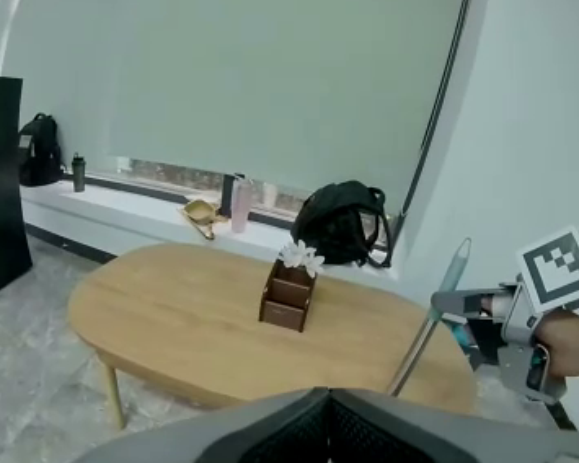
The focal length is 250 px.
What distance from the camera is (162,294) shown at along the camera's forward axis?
1.791 feet

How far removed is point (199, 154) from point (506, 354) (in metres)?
1.381

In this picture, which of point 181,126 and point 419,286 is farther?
point 181,126

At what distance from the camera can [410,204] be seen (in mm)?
1131

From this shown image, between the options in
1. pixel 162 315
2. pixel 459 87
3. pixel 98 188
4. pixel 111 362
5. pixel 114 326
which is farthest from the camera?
pixel 98 188

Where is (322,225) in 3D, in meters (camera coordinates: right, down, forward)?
(0.127, -0.024, 0.965)

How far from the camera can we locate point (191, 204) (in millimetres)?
1262

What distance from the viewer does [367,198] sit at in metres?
0.974

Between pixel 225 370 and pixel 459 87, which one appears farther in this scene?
pixel 459 87

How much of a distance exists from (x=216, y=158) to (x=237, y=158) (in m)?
0.115

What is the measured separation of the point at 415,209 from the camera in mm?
1049

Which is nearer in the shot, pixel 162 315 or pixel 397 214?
pixel 162 315

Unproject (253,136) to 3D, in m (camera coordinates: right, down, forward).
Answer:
(-0.176, -0.459, 1.180)

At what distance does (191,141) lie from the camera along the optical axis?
124.1cm

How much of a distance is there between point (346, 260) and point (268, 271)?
42.8 cm

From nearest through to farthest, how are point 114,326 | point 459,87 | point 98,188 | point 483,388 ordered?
point 114,326
point 459,87
point 483,388
point 98,188

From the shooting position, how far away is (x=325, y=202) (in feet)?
3.119

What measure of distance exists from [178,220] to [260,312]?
0.872 metres

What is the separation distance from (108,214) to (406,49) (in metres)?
1.681

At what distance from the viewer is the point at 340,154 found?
3.712 ft

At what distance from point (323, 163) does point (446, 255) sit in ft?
2.278

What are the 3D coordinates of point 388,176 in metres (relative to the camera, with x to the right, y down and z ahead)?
(0.465, -0.271, 1.116)

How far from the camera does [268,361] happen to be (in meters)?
0.413
